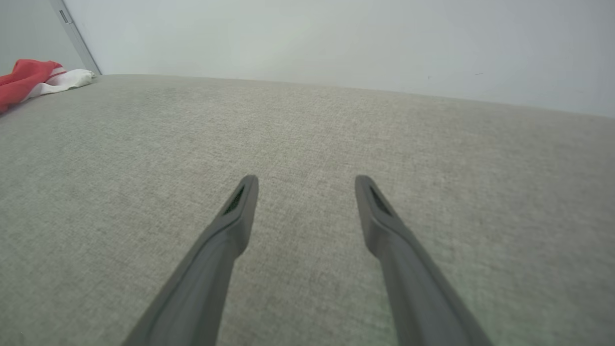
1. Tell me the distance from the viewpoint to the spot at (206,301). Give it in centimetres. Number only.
6.1
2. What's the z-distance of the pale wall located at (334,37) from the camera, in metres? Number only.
0.421
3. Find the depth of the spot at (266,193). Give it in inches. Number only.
5.3
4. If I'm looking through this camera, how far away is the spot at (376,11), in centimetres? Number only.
37.6
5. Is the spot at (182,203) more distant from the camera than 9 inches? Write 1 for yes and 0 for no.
0
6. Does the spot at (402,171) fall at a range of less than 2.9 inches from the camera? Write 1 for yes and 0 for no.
0
